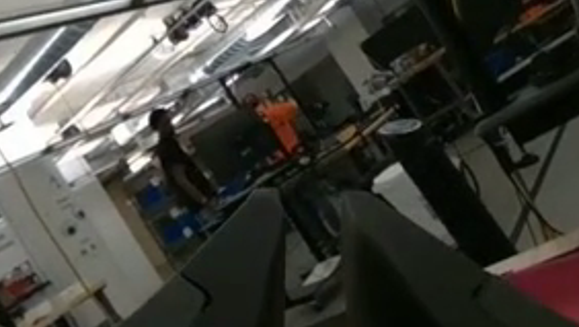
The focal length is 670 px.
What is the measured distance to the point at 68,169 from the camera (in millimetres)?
5343

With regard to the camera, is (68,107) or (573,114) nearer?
(573,114)

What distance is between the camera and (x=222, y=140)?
203.34 inches

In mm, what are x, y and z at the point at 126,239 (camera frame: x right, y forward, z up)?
(-1338, 5444, -613)

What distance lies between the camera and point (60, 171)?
5308mm

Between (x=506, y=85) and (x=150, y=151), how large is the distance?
4.60 meters

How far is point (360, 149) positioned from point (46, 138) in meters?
2.51

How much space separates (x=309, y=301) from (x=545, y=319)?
16.414 feet

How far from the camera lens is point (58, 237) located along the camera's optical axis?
521.1cm

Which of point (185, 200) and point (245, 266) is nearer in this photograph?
point (245, 266)

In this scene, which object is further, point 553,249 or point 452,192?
point 452,192

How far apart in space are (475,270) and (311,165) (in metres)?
5.05

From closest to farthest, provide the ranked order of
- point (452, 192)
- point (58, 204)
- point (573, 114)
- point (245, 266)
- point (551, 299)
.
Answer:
point (245, 266) < point (551, 299) < point (573, 114) < point (452, 192) < point (58, 204)

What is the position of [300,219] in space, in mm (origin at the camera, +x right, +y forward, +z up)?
(79, 5308, -425)

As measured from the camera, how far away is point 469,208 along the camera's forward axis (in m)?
2.15

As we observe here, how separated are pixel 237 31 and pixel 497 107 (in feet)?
15.10

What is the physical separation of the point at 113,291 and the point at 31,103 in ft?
5.33

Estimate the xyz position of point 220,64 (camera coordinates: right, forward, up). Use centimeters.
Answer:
(-58.3, 552.6, 83.1)

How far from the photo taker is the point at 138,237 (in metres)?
5.48

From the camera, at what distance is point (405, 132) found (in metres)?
2.20

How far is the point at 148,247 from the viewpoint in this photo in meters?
5.47

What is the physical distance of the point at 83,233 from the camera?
17.415ft

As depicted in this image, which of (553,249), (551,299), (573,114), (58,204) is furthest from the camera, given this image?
(58,204)
